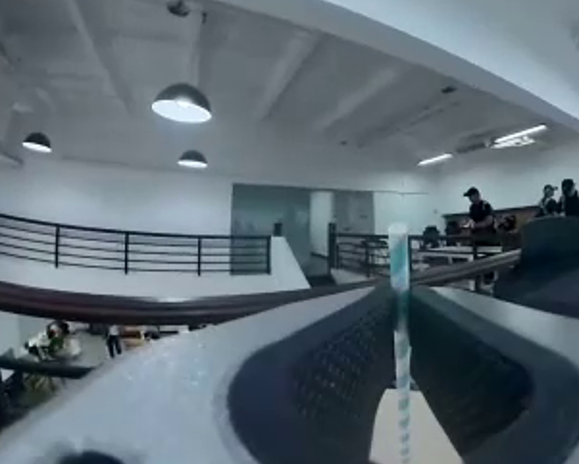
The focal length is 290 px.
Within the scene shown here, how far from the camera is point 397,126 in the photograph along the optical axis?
5.608 metres

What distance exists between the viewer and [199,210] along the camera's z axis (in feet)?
21.865

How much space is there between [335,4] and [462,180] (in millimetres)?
6085

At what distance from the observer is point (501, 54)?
1391mm

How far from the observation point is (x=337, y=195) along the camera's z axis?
7.284m

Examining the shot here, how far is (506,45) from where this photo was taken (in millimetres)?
1431

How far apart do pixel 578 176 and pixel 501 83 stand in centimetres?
487.4

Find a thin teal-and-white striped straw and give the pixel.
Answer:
(401, 347)

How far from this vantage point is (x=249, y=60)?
13.499 feet

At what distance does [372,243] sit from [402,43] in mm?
5616

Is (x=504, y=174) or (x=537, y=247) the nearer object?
(x=537, y=247)

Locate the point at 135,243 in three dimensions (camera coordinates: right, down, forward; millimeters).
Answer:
(-3068, 330, 6094)

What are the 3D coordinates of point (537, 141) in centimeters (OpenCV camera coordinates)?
(515.9, -167.7, 441.8)

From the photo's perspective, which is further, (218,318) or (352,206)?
(352,206)

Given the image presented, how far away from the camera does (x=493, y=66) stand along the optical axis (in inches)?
53.17

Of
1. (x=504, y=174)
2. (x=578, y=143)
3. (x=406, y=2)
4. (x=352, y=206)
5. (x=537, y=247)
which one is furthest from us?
(x=352, y=206)

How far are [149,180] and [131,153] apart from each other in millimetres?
657

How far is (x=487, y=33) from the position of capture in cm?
135.5
